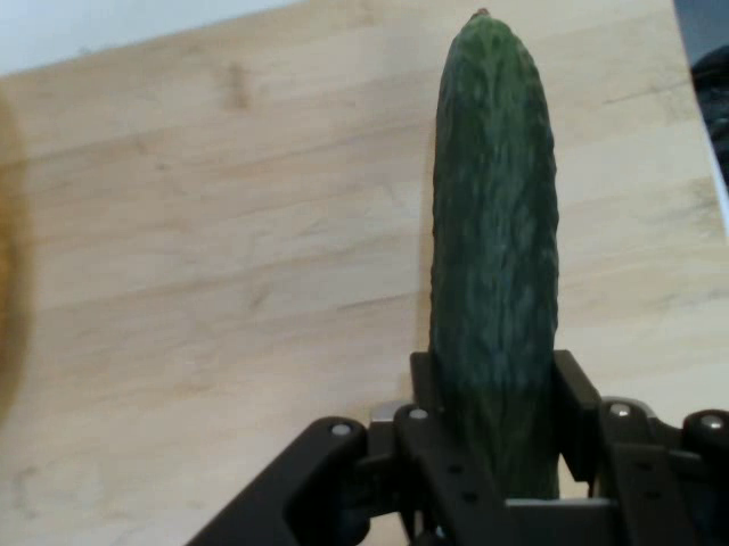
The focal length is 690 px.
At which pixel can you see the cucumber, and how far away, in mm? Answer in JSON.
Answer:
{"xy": [496, 297], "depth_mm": 161}

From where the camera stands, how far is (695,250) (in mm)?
265

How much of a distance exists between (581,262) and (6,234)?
0.251 meters

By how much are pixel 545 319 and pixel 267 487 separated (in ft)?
0.265

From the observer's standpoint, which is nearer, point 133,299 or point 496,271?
point 496,271

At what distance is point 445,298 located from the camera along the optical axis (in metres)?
0.168

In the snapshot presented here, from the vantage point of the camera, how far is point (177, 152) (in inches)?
12.05

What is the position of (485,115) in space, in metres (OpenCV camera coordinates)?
(0.029, -0.038, 0.168)

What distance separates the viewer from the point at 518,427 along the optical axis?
0.157 metres

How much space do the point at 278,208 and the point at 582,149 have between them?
0.127 meters

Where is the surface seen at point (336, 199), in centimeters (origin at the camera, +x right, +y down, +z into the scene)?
(-1.2, -3.1, 29.1)

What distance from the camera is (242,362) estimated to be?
0.288 metres

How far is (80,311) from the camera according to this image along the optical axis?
30.4 centimetres

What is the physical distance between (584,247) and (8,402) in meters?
0.253

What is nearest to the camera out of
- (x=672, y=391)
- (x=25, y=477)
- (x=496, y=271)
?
(x=496, y=271)

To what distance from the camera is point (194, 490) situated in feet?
0.930

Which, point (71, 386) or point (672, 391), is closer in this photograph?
point (672, 391)

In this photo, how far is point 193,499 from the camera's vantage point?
0.929 ft
